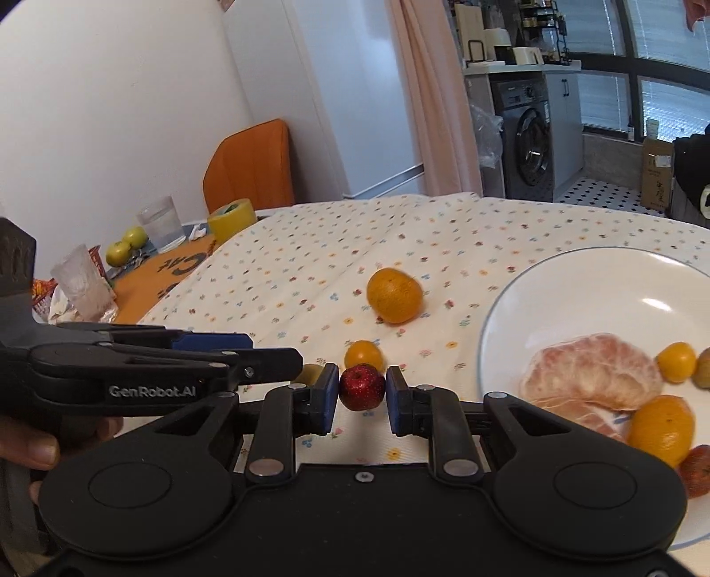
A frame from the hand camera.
Prompt: Is the yellow tape roll located at (238, 215)'s center x pixel coordinate less than the small red fruit located at (360, 381)'s?
A: no B: yes
Response: B

Prompt: Would `dist(the small red fruit located at (360, 381)) > dist(the small orange fruit located at (395, 295))` evaluate to true, with dist measured from the camera?
A: yes B: no
Response: B

Prompt: Were both items moved onto the same ray from the camera without changing their distances, which would be the occluded one, the small red fruit located at (360, 381) or the yellow tape roll located at (238, 215)?
A: the small red fruit B: the yellow tape roll
Response: B

Prompt: If the yellow tape roll located at (238, 215) is tapped gently on its right side as the camera sees it, so it shifts a bit, are the small red fruit located at (360, 381) and the yellow tape roll located at (238, 215) further apart or closer together afterwards?
A: further apart B: closer together
Response: A

